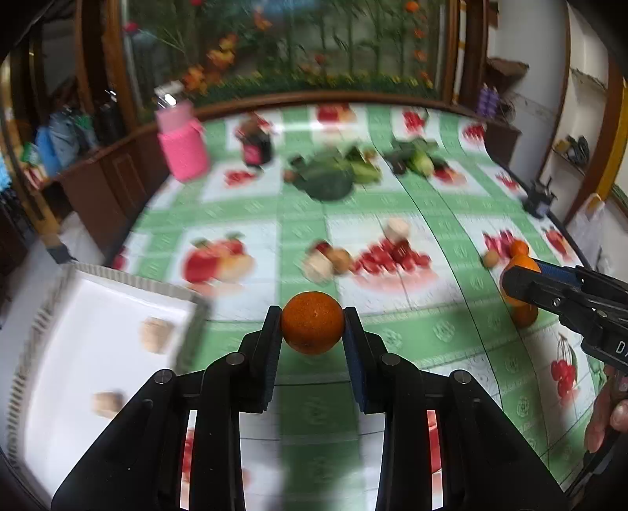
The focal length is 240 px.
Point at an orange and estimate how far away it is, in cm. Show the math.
Pixel: (313, 318)
Edge pixels: (281, 323), (344, 323)
Size in the image = 344 - 281 = 63 px
Real size: about 2.9 cm
Distance = focal length * real size / size in the image = 240 * 2.9 / 63 = 11.0 cm
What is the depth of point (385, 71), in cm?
100.3
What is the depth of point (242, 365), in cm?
7.4
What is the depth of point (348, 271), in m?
0.25
